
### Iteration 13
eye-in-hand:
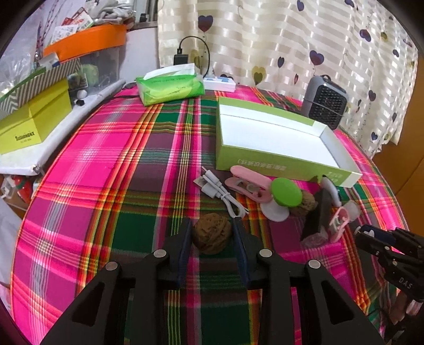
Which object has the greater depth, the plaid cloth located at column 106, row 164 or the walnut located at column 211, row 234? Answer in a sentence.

The farther one is the plaid cloth.


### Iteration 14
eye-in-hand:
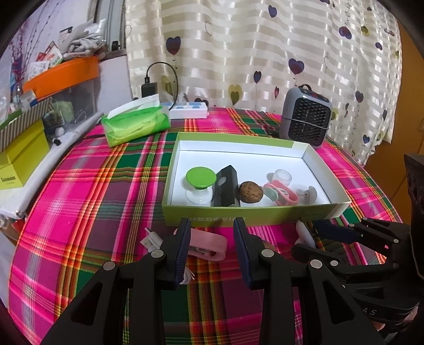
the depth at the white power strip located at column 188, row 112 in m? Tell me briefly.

Close to 0.387 metres.

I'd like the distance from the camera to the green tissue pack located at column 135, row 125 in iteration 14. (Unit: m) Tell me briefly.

Maybe 0.282 metres.


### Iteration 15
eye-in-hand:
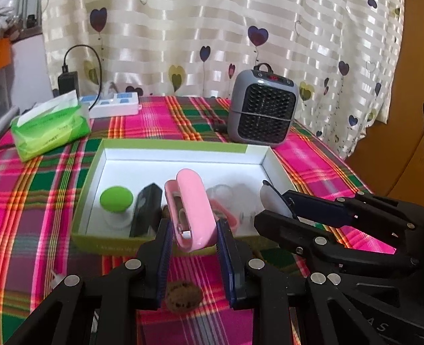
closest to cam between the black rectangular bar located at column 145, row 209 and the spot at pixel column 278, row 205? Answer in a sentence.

The spot at pixel column 278, row 205 is closest.

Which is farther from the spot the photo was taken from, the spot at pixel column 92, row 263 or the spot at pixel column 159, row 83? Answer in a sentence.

The spot at pixel column 159, row 83 is more distant.

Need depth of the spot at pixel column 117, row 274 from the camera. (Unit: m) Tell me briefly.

About 0.068 metres from the camera.

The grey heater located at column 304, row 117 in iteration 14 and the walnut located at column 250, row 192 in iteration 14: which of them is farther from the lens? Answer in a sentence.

That's the grey heater.


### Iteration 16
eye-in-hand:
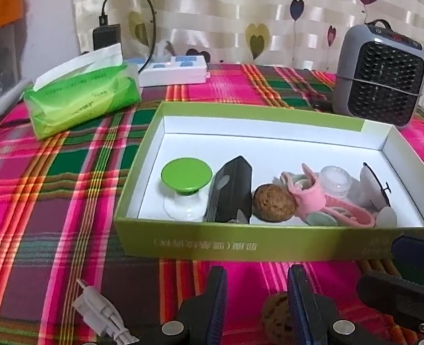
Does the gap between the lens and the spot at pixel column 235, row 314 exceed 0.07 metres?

Yes

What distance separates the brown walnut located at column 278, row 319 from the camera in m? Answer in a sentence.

The camera is 0.115 metres from the brown walnut located at column 278, row 319.

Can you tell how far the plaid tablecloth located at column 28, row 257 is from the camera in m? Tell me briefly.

Close to 0.163 metres.

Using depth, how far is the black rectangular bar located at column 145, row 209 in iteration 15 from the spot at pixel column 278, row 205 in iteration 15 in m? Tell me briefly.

Roughly 0.123 metres in a straight line.

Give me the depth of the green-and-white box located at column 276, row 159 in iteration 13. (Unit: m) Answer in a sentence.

The camera is 0.168 metres from the green-and-white box located at column 276, row 159 in iteration 13.

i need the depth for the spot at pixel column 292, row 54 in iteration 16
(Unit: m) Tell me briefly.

Around 0.522 metres.

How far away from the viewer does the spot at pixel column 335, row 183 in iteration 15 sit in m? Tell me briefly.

Estimated at 0.339 metres.

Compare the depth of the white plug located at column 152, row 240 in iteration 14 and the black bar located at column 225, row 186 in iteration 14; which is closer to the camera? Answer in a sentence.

I'd say the white plug.

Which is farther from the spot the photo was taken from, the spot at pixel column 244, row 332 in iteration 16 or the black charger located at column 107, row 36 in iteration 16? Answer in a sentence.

My answer is the black charger located at column 107, row 36 in iteration 16.

